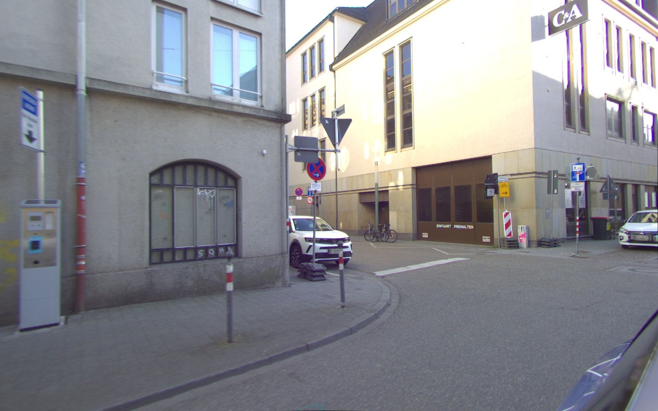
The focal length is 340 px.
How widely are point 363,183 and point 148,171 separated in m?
18.1

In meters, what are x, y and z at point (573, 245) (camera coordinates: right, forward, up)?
(9.92, 13.55, -1.69)

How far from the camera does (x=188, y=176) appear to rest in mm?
6554

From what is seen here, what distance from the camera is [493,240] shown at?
1597 centimetres

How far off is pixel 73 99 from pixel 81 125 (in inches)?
18.2

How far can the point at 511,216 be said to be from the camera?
47.3 ft

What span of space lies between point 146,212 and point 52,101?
208cm

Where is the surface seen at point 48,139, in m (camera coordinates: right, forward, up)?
(-4.16, 5.13, 0.90)

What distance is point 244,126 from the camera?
23.0ft

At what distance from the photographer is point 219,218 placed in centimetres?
689

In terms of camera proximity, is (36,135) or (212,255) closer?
(36,135)

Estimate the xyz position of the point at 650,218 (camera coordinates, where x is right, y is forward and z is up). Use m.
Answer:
(13.69, 14.28, -0.66)

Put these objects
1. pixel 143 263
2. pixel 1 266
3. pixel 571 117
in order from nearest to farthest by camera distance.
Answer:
pixel 1 266 → pixel 143 263 → pixel 571 117

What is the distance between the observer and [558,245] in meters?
13.7

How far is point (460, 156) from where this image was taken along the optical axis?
685 inches

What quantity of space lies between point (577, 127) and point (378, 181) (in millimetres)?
10442

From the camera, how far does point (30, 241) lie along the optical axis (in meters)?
4.52

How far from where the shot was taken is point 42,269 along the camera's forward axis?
456 centimetres

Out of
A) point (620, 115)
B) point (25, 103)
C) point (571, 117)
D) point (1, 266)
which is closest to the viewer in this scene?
point (25, 103)

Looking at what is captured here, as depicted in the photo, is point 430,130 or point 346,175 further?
point 346,175

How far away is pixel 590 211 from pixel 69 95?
20.2m

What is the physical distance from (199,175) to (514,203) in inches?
527

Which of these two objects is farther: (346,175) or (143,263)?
(346,175)
